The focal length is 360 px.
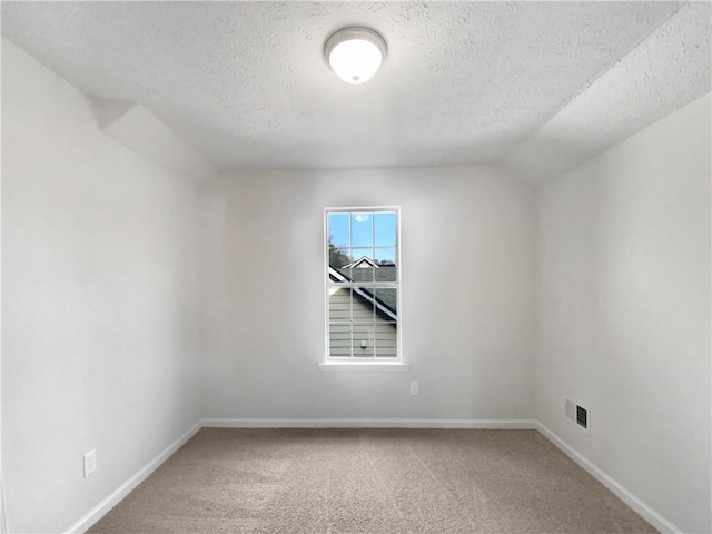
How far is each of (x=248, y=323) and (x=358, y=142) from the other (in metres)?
1.90

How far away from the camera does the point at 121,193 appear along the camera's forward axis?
7.52 ft

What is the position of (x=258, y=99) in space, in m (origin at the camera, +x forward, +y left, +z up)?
(2.06, 0.56, 0.96)

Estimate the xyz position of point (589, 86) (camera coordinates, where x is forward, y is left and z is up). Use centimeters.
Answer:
(189, -123, 95)

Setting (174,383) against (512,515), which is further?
(174,383)

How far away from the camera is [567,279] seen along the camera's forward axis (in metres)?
2.79

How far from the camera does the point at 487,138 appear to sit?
268cm

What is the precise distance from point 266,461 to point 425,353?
1.59m

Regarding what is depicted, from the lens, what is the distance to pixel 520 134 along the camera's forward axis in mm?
2596

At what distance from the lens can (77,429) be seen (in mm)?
1909

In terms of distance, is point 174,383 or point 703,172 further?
point 174,383

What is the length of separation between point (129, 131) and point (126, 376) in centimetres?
155

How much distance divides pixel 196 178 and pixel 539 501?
3.54 metres

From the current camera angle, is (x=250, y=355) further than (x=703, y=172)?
Yes

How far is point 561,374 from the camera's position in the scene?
2.88 m

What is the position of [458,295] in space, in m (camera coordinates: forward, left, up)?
(3.30, -0.95, -0.26)

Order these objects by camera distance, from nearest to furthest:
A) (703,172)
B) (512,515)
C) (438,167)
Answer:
(703,172) → (512,515) → (438,167)

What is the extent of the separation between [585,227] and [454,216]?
107cm

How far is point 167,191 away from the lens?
112 inches

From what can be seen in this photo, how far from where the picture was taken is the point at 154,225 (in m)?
2.64

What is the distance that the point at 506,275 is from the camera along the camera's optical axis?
3.29 meters

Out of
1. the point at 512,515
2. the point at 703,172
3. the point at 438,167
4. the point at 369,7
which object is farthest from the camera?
the point at 438,167

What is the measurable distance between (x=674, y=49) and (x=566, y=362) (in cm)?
213
